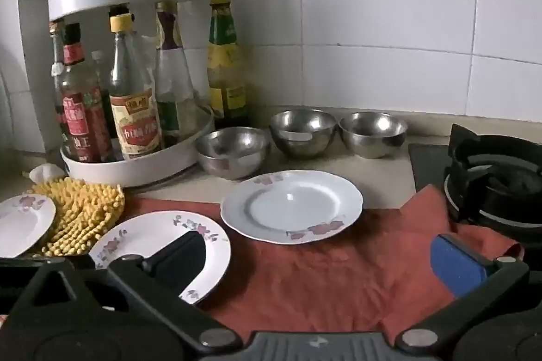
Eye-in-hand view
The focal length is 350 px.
[INFO] true width of the small steel bowl seen at <388, 133> (meters): 0.104
[INFO] greater camera distance (the red cloth, the yellow label seen at <226, 54>): yellow label
[INFO] estimated depth of the flower-patterned white plate seen at <287, 206> (meters): 0.433
